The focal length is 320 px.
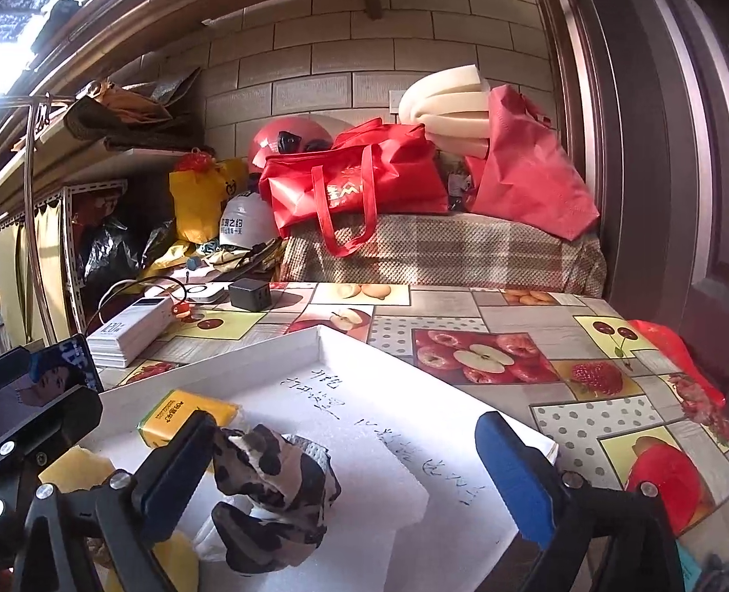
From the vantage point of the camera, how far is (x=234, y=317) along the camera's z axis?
0.449 metres

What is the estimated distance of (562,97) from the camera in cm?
65.8

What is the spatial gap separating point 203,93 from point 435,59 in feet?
2.719

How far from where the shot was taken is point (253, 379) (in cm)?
27.4

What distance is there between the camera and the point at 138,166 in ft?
2.417

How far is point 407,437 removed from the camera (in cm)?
21.9

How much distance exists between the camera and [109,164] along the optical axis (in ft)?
1.976

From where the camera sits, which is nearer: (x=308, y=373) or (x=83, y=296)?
(x=308, y=373)

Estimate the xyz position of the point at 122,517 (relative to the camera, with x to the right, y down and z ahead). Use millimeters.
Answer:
(-54, 49, 42)

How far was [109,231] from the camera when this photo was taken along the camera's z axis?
2.451 ft

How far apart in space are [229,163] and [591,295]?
1.055m

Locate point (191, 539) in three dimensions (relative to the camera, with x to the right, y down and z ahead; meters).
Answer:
(-0.095, 0.134, 0.117)

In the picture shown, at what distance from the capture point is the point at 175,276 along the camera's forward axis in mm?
795

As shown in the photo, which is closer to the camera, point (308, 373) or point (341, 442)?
point (341, 442)

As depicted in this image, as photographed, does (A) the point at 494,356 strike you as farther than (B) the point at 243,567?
Yes

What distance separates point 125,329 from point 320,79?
951 mm

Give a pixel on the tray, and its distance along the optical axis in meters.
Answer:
(401,401), 0.239 meters

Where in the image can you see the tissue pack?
[186,416]

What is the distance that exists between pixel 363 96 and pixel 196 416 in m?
1.033
